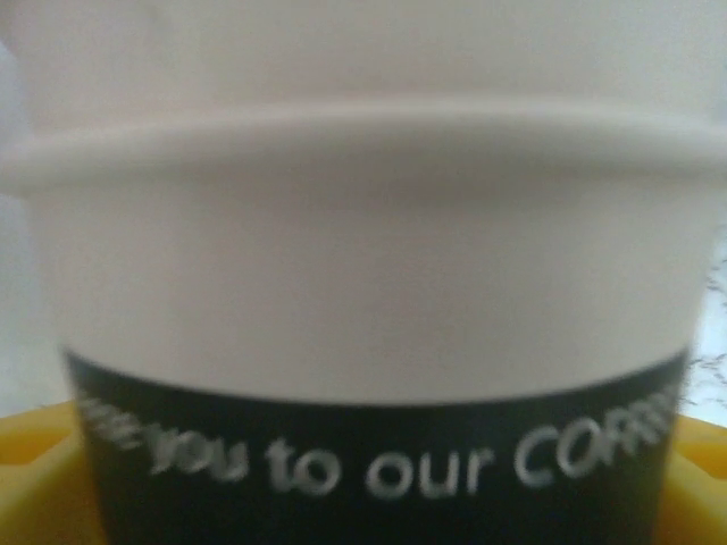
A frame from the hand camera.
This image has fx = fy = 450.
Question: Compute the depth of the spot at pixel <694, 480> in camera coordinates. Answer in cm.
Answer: 5.9 cm or so.

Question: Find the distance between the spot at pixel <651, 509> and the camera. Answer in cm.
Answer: Roughly 6.2 cm.

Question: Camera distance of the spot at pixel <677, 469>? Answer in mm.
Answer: Approximately 63 mm.

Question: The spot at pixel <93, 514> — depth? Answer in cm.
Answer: The spot at pixel <93, 514> sits about 6.8 cm away.

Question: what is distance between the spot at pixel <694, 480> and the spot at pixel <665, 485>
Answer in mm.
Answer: Close to 4 mm.

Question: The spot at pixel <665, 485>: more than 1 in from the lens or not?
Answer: yep

